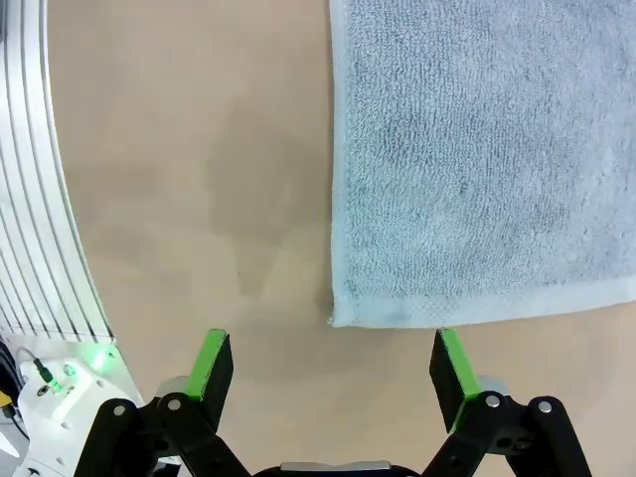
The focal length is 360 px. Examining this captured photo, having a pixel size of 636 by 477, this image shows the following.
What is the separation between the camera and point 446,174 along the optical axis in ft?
0.449

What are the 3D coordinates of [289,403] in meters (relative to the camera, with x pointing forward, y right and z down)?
(0.193, -0.017, 0.090)

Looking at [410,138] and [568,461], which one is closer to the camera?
[568,461]

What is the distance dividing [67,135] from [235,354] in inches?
5.43

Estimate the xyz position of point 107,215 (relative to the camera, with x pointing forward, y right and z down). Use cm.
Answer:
(14.8, -9.9, -1.5)

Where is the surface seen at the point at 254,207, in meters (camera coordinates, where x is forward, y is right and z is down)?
(0.145, -0.027, -0.016)

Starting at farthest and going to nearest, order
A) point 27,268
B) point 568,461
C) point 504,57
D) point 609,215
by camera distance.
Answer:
point 27,268 > point 609,215 > point 504,57 > point 568,461

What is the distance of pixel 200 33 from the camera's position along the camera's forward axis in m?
0.116

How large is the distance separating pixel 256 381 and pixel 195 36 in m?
0.170

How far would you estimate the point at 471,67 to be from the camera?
0.118 meters

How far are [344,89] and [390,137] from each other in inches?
0.99

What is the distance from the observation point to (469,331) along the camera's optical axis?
0.168 metres

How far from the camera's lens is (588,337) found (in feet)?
0.561

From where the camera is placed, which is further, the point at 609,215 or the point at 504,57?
the point at 609,215

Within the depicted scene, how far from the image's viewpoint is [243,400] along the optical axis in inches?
7.62

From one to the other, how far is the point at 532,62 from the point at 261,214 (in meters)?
0.130

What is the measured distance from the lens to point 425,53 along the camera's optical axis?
0.117 meters

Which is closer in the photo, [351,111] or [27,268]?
[351,111]

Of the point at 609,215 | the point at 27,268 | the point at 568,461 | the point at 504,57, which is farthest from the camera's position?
the point at 27,268

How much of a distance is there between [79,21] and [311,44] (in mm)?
107

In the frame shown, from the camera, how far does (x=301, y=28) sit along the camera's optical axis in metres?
0.116

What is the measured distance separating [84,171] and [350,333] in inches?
5.84

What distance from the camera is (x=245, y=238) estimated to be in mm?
151
